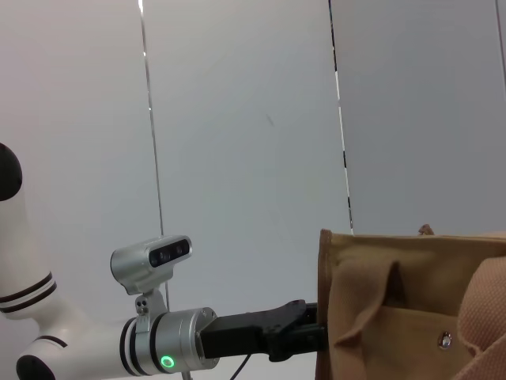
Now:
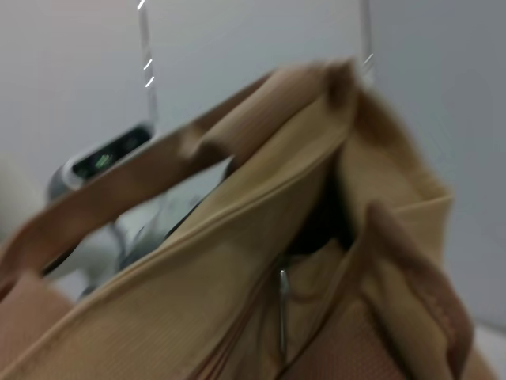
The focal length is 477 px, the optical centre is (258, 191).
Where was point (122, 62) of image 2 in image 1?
[136, 102]
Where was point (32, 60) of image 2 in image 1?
[56, 98]
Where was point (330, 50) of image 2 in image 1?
[317, 99]
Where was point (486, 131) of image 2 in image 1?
[450, 172]
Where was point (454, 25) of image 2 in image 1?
[423, 84]
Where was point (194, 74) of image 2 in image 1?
[199, 115]
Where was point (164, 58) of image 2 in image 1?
[173, 100]
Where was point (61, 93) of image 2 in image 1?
[80, 128]
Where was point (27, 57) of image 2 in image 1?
[52, 95]
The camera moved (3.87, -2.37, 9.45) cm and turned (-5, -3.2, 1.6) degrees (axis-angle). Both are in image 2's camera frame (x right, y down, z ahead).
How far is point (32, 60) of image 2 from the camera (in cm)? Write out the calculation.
In image 1: (56, 98)
Lens distortion: small
Without the rotation = (56, 98) rotated by (5, 3.2, -1.6) degrees = (80, 62)
Disparity in x = 80 − 32 = 48 px
Pixels from centre = 80 − 258 = -178 px
Depth = (focal length × move right − pixels from centre × move ahead) ÷ disparity = (477 × 3.87 − (-178) × 9.45) ÷ 48 = (1845.99 − (-1682.1)) ÷ 48 = 3528.09 ÷ 48 = 73.5 cm
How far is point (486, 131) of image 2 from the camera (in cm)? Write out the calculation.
In image 1: (450, 172)
Lens distortion: small
Without the rotation = (450, 172) rotated by (5, 3.2, -1.6) degrees = (482, 123)
Disparity in y = 123 − 131 = -8 px, too small to triangulate
Depth ≈ 64.0 cm
